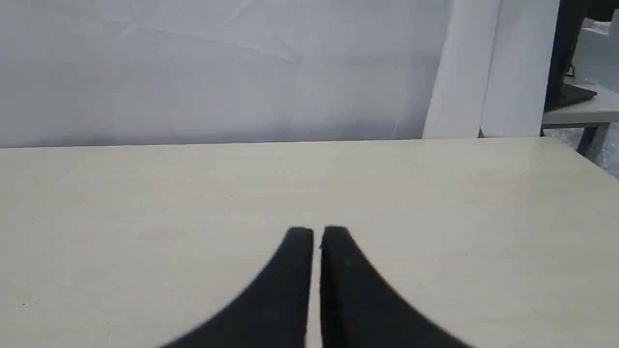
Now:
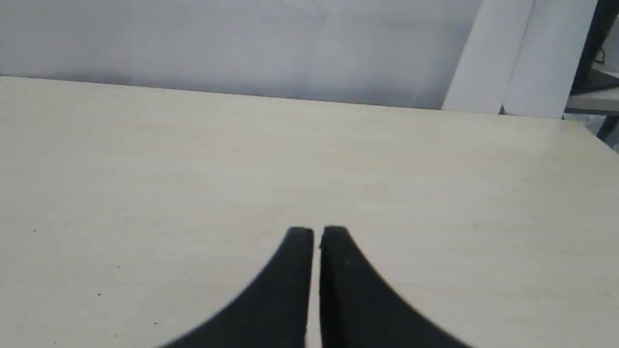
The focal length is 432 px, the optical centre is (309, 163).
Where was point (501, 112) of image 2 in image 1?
[480, 135]
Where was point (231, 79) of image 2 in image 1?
[215, 129]
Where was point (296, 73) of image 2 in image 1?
[278, 117]
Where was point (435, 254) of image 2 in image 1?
[430, 285]
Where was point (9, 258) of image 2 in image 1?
[3, 334]
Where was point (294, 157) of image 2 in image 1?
[282, 200]
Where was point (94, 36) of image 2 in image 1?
[77, 101]
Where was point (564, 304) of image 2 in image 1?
[562, 323]
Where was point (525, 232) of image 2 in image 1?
[516, 253]
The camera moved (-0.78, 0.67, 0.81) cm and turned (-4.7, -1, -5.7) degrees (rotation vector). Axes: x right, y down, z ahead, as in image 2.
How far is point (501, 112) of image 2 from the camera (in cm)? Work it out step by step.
Match in image 1: (480, 135)
Lens distortion: small
With the camera's turn undone = (480, 135) rotated by (4.7, 1, 5.7) degrees = (494, 117)
Disparity in x = 494 - 501 = -7 px, too small to triangulate
Depth by eye ≈ 77.8 cm
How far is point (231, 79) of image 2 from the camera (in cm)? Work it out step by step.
Match in image 1: (215, 129)
Lens distortion: small
With the camera's turn undone = (215, 129) rotated by (4.7, 1, 5.7) degrees = (228, 84)
Disparity in y = 84 - 79 = 5 px, too small to triangulate
Depth by eye ≈ 72.8 cm
